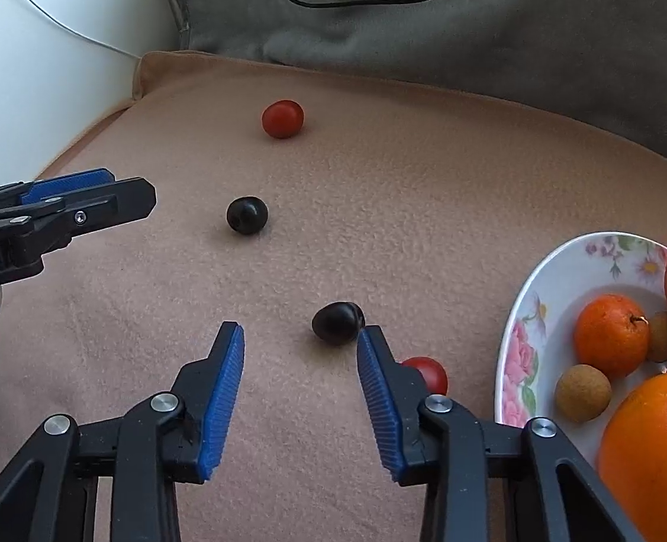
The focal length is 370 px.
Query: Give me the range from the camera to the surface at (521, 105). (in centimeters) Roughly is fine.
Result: ~25 cm
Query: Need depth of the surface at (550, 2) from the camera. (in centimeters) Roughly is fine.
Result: ~17 cm
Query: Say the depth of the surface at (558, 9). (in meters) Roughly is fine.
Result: ~0.17 m
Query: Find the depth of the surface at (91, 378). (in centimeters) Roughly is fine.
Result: ~16 cm
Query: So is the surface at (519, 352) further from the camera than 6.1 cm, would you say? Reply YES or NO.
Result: YES
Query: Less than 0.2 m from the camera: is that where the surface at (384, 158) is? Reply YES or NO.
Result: NO
